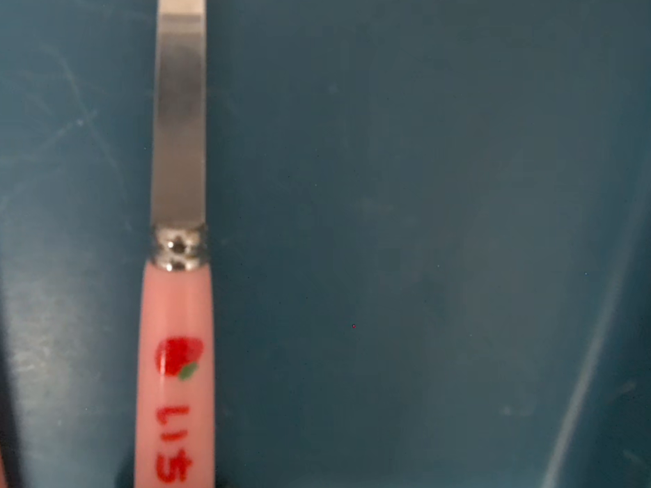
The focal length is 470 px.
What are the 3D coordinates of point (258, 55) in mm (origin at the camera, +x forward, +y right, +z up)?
(70, -10, 26)

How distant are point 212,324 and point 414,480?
51mm

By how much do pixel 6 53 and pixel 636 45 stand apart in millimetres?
91

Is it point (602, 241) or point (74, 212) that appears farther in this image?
point (602, 241)

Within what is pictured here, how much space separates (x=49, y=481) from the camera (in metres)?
0.082

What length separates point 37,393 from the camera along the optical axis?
7.6 cm

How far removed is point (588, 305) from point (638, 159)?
0.075 ft

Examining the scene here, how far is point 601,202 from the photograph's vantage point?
0.297 ft

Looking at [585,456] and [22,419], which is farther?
[585,456]

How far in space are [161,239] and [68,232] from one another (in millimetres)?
17

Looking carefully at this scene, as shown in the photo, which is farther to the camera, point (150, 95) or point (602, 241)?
point (602, 241)

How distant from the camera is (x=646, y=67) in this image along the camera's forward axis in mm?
85

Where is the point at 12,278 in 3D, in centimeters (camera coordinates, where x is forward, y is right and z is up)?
(6.9, -5.3, -0.5)

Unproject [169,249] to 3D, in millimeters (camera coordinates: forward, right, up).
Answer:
(69, -24, -1)

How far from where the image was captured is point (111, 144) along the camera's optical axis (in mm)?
68

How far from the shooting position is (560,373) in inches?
3.90

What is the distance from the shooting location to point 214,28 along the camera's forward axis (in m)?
0.067

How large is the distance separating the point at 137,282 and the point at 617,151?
77mm

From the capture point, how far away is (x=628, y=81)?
0.280 ft

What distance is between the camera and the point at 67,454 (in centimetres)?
8.1
